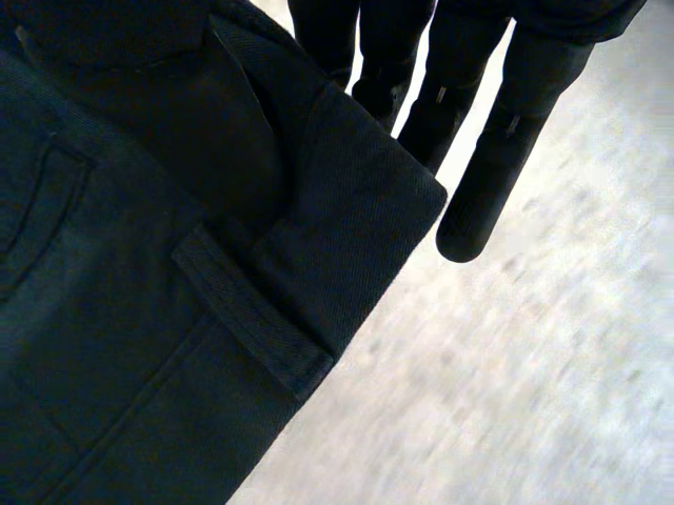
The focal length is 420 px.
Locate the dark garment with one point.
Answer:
(159, 317)

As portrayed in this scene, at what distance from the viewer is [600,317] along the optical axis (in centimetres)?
65.0

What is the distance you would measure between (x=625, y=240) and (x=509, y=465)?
1.441ft

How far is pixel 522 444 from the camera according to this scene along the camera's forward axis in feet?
1.843

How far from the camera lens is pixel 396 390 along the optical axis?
561mm

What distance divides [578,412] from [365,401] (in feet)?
1.028

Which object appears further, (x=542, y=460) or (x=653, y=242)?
(x=653, y=242)

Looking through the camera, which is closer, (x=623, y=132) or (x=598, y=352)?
(x=598, y=352)

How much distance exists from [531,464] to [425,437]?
151 millimetres

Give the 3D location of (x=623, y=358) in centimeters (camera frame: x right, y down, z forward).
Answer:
(44.7, 16.8, 63.2)

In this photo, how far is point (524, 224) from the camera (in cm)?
69.1

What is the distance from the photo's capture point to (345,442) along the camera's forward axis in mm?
527

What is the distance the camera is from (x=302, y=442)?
519mm

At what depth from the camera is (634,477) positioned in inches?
22.43

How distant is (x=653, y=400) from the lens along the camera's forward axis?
615 mm

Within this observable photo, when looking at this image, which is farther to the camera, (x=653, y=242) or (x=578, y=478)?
(x=653, y=242)

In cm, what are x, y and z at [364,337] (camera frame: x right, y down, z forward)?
(4.4, 12.3, 58.0)

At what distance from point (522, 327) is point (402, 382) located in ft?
0.686
